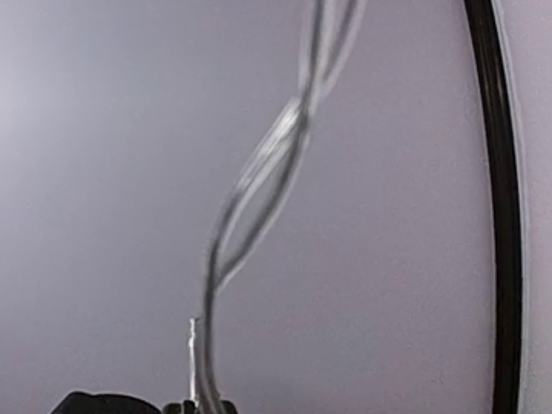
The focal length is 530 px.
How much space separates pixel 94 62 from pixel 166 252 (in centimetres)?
22.9

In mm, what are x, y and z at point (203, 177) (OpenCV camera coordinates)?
(-82, -34, 589)

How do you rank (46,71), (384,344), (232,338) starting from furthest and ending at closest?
(384,344) > (232,338) > (46,71)

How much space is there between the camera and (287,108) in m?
0.615

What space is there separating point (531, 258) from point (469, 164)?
0.162 metres

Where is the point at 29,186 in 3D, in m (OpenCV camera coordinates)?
(-0.268, -0.020, 0.530)

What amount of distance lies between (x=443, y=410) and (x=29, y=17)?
761 mm

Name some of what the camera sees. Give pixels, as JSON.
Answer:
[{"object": "wire", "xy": [308, 94]}]

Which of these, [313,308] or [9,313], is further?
[313,308]

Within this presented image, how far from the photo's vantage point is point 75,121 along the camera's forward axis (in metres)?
0.541

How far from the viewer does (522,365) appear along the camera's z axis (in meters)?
0.723

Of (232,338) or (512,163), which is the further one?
(512,163)

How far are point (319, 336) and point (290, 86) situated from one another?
1.009 feet

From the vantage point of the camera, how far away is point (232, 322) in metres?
0.610

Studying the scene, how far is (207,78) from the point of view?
0.584 meters

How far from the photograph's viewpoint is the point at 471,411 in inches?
28.93

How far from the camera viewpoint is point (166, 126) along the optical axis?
1.879 feet

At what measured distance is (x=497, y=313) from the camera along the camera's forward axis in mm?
730
